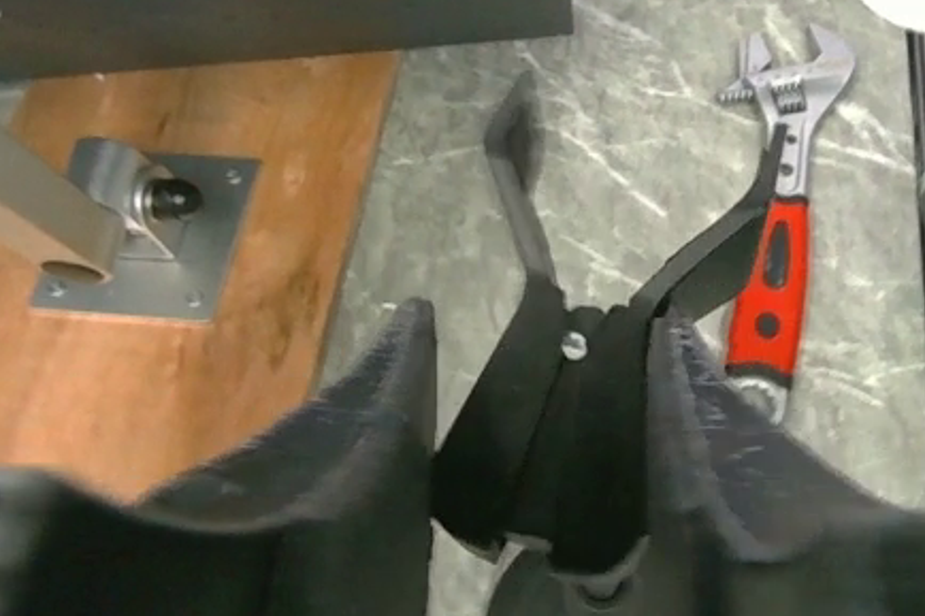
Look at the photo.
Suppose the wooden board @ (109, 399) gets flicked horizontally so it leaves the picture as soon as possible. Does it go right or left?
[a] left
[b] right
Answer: [a]
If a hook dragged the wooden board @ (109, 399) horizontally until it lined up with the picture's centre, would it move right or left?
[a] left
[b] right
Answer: [b]
